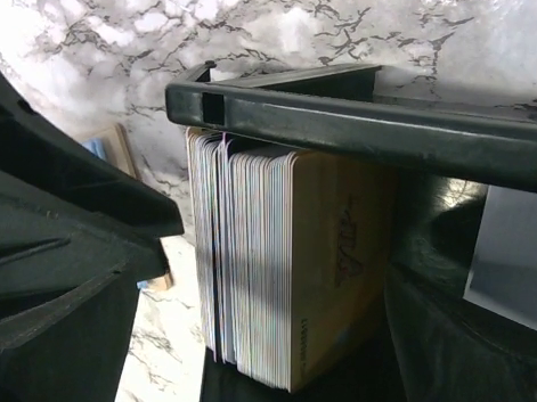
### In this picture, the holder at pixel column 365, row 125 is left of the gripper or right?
Right.

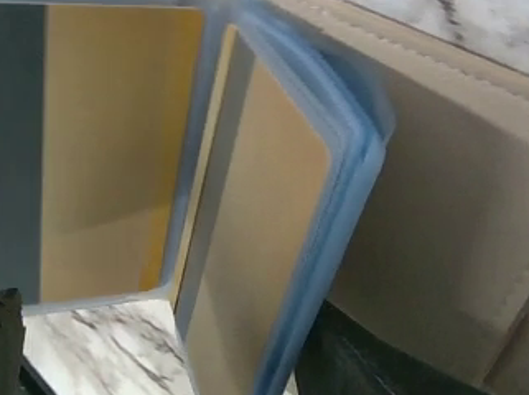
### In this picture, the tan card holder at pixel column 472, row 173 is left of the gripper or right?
Right.

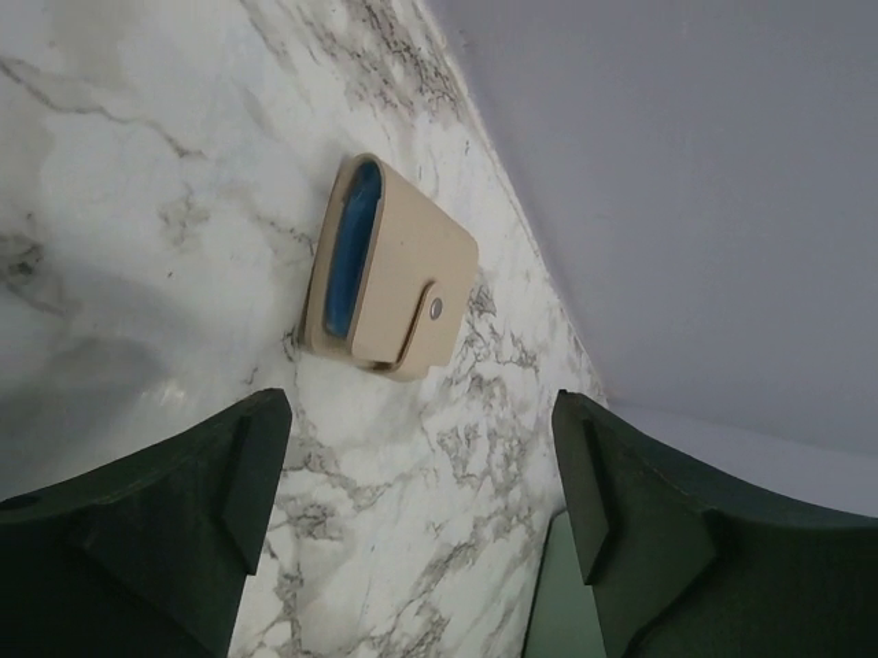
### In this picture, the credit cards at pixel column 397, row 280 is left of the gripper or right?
Left.

